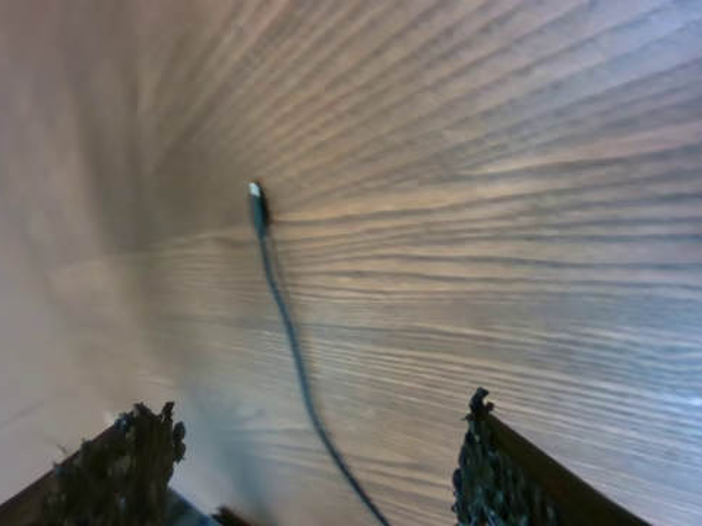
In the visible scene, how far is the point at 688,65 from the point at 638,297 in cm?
7.4

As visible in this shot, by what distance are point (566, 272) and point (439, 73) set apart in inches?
3.51

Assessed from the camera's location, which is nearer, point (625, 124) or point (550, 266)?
point (625, 124)

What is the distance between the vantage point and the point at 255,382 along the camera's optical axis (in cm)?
40.0

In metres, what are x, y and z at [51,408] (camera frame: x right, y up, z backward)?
(-0.561, -0.273, -0.850)

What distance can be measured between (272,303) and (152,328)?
0.876 ft

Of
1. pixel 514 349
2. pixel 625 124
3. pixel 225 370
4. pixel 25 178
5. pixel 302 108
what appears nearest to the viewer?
pixel 625 124

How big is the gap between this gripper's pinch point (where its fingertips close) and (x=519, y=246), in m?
0.126

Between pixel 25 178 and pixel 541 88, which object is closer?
pixel 541 88

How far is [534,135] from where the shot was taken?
169 mm

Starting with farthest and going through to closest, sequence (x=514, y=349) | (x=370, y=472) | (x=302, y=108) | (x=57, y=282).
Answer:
(x=57, y=282) → (x=370, y=472) → (x=302, y=108) → (x=514, y=349)

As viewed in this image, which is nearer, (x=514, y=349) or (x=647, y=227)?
(x=647, y=227)

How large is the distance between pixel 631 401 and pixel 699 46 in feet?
0.402

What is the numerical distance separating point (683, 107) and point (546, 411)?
5.17 inches

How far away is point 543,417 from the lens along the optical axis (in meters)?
0.214

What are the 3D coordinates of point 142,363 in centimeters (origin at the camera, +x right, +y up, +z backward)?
(-27.7, -13.3, -61.3)

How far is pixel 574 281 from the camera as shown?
18.1 centimetres

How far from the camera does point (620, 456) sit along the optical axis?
19.7 centimetres

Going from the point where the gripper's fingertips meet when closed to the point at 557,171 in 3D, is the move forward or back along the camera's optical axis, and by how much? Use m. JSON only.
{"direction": "forward", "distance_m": 0.074}

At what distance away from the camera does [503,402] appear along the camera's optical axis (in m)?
0.226

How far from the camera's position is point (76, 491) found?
5.9cm

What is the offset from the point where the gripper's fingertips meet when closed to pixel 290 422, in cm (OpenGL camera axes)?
(-4.3, -9.6, -28.9)

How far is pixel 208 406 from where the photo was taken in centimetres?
50.6

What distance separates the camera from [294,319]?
32.0cm

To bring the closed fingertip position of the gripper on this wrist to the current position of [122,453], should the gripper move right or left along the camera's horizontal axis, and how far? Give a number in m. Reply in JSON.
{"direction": "left", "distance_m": 0.029}

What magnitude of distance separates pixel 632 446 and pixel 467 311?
0.081 metres

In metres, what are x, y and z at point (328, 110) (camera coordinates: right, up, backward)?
(-0.011, 0.074, -0.228)
